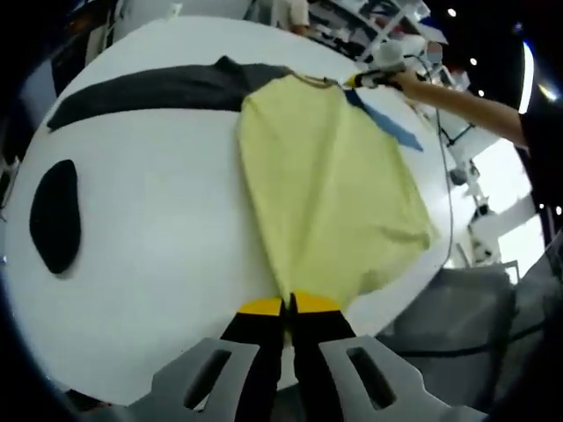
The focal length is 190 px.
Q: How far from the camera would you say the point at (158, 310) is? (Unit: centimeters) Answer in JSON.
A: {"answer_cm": 9.7}
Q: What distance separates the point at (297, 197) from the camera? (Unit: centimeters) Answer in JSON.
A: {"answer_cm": 17.7}
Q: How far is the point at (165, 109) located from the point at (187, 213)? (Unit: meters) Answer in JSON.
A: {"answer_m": 0.139}
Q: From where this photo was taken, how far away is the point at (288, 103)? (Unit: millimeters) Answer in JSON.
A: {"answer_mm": 244}
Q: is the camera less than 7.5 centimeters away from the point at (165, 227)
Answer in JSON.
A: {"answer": false}
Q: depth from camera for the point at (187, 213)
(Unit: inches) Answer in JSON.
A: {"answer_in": 5.3}
